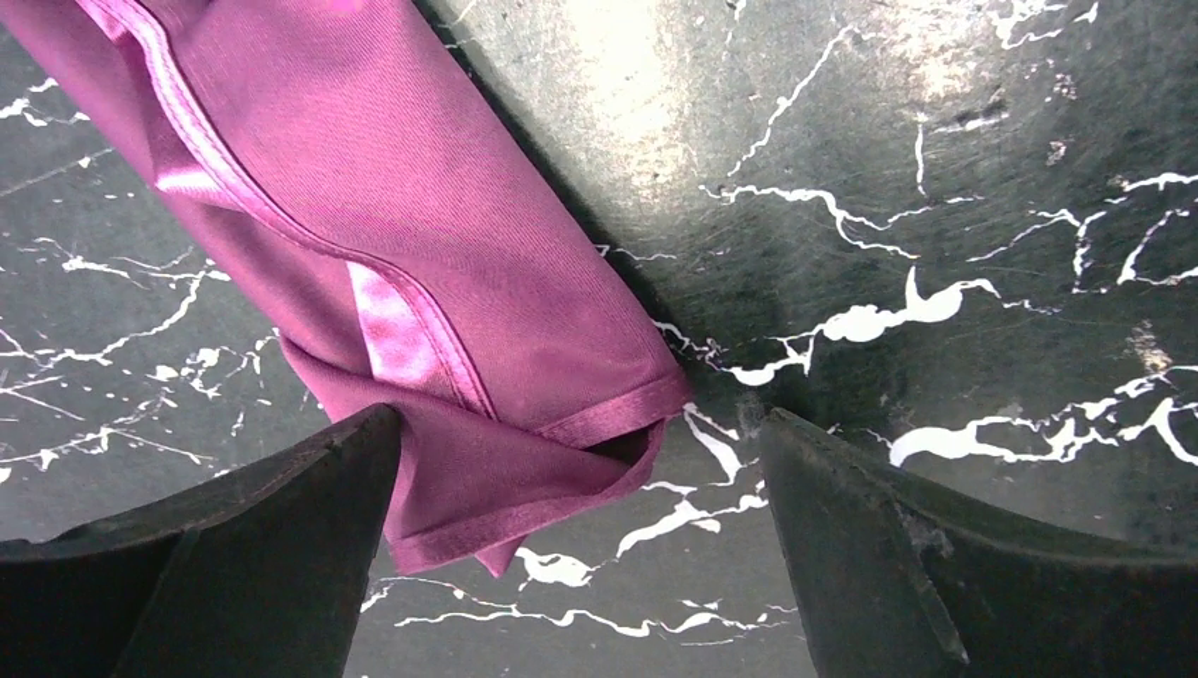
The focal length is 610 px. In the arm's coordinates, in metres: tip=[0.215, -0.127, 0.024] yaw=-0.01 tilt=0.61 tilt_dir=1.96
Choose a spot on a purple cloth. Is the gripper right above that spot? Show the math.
Purple cloth: pixel (297, 116)
Where the gripper would land: (578, 417)
Gap right in the image ~ -0.061 m
Gap up in the image ~ 0.069 m
Image right, in the arm's axes = (cos(yaw), sin(yaw)) = (cos(-0.01), sin(-0.01)) = (1.000, -0.010)
Image up, in the arm's axes = (-sin(yaw), cos(yaw)) = (0.010, 1.000)
Move = gap right * image right + gap up * image up = -0.061 * (1.000, -0.010) + 0.069 * (0.010, 1.000) = (-0.060, 0.070) m
Goal = tip + move = (0.215, -0.127) + (-0.060, 0.070) = (0.155, -0.057) m
Distance to move = sqrt((-0.060)**2 + 0.070**2) = 0.092 m
Lined up (within 0.02 m)? 0.092 >= 0.02, so no
